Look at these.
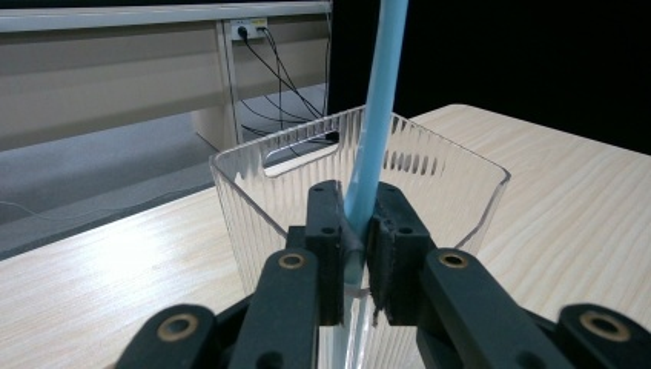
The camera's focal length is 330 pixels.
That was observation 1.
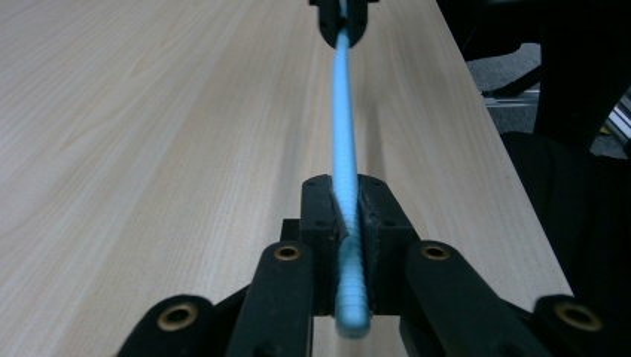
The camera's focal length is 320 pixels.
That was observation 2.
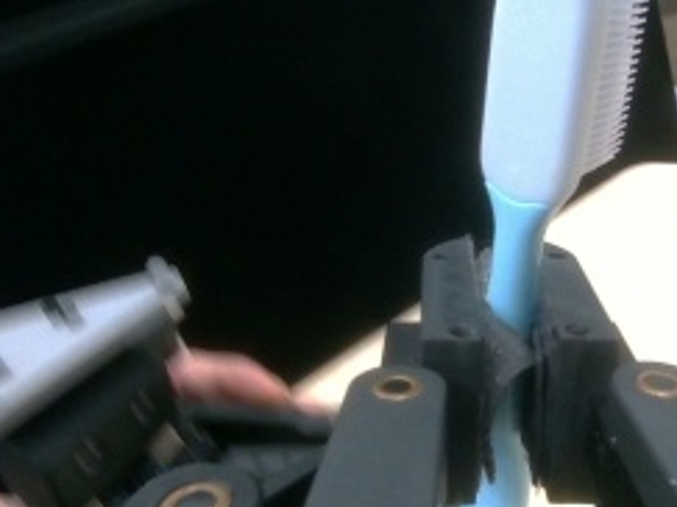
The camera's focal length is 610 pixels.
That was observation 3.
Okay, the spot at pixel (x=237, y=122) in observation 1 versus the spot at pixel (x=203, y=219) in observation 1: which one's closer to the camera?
spot at pixel (x=203, y=219) in observation 1
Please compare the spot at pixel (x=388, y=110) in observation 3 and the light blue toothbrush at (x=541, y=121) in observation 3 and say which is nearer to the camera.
light blue toothbrush at (x=541, y=121) in observation 3
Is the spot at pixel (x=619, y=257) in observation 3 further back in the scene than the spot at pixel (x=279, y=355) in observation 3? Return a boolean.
False
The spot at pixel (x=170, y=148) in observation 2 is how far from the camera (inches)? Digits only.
7.5
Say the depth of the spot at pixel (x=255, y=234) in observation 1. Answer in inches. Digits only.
5.1
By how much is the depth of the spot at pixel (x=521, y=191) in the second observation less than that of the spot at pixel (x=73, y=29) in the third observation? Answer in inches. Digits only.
10.6
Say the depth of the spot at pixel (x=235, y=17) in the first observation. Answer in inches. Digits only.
51.1
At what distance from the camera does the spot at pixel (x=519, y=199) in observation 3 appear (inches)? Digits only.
3.0
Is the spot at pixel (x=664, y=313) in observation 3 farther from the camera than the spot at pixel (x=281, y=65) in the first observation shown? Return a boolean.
False
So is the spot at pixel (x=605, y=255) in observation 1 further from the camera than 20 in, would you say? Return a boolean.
False
